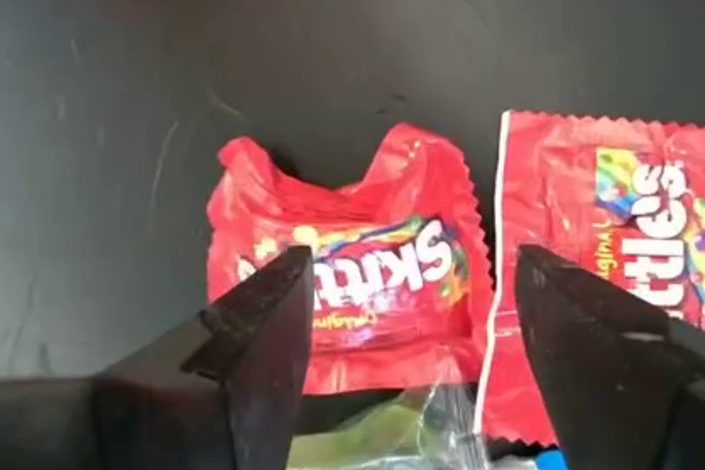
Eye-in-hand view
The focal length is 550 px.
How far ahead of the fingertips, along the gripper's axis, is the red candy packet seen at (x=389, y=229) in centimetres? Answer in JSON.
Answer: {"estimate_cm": 2.8}
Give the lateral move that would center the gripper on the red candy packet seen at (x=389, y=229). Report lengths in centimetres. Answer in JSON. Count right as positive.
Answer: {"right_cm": -0.5}
